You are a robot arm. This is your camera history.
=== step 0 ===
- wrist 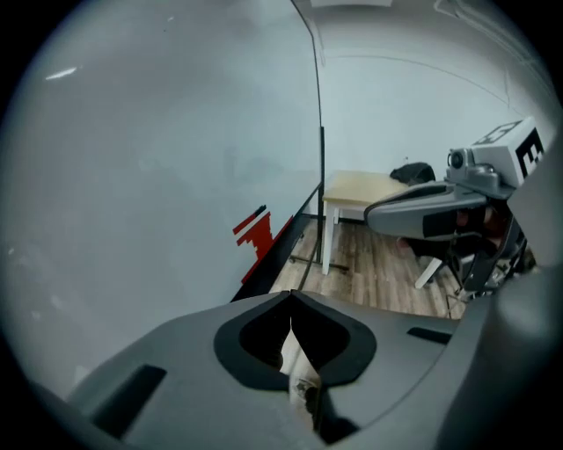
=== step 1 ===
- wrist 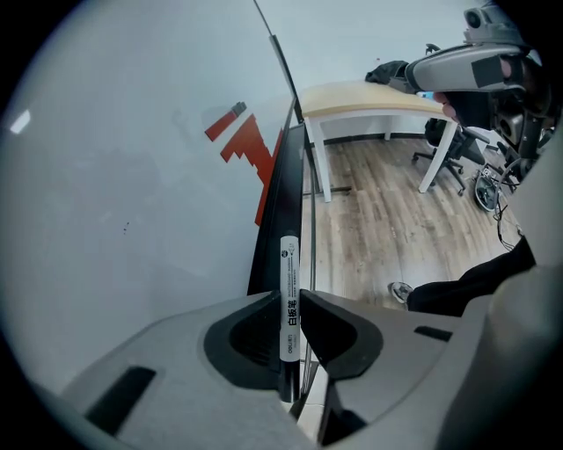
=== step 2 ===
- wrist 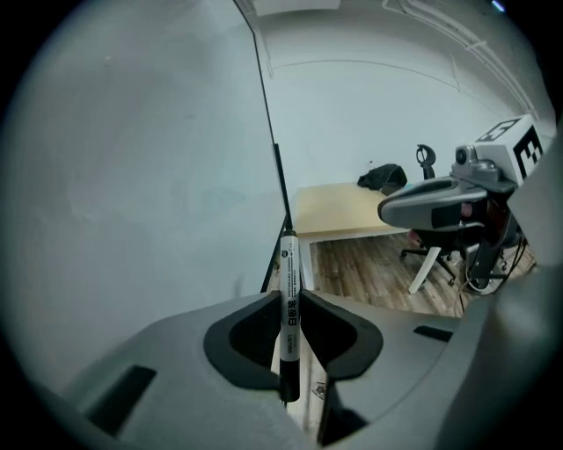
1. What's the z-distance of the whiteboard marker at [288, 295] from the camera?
About 4.2 inches from the camera.
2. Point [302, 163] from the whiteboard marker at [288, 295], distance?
57.6 inches
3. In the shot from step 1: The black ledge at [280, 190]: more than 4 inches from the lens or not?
yes
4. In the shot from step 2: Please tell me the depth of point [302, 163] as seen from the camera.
Estimated at 53.4 inches.
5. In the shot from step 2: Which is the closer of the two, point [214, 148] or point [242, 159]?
It looks like point [214, 148] is nearer.
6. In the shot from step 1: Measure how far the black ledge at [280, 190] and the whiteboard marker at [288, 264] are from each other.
The distance is about 4.3 inches.
